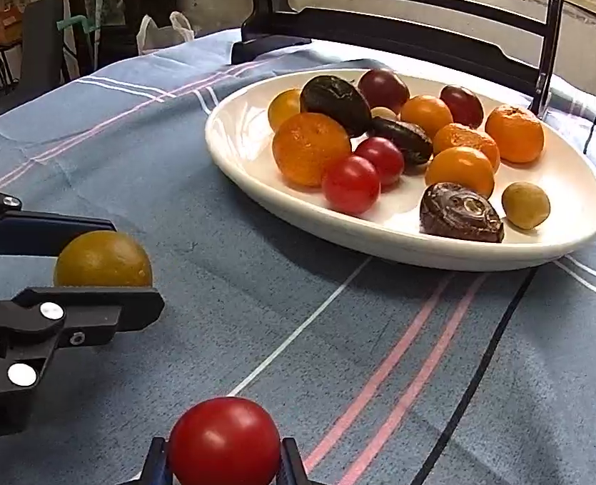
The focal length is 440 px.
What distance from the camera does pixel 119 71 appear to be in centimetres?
47.4

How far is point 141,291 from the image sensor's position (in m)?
0.142

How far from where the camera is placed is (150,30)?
1.251m

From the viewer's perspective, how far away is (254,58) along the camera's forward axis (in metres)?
0.528

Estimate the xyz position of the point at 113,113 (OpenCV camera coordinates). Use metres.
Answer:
(-0.164, -0.127, 0.375)

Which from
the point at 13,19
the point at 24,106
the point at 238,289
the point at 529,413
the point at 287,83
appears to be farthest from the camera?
the point at 13,19

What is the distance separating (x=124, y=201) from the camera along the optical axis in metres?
0.251

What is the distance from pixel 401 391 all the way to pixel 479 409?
3.1cm

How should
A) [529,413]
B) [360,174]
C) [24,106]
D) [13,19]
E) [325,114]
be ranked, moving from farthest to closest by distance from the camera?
[13,19] → [24,106] → [325,114] → [360,174] → [529,413]

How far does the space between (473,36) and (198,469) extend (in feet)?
3.960

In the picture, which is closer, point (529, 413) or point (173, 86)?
point (529, 413)

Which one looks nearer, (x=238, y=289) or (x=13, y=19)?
(x=238, y=289)

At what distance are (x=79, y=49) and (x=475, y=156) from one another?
197.1 cm

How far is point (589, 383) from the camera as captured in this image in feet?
0.514

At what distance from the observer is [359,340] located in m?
0.174

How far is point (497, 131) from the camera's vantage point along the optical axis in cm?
28.8

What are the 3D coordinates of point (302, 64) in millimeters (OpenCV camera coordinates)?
(11, -202, 469)

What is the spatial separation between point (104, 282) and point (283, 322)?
0.245 feet

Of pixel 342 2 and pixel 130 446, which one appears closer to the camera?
pixel 130 446

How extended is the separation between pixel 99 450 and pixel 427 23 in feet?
4.085

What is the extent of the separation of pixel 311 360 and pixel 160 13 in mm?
1662

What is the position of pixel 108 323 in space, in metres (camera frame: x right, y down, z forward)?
(-0.059, 0.024, 0.127)

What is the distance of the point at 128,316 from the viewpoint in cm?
14.1
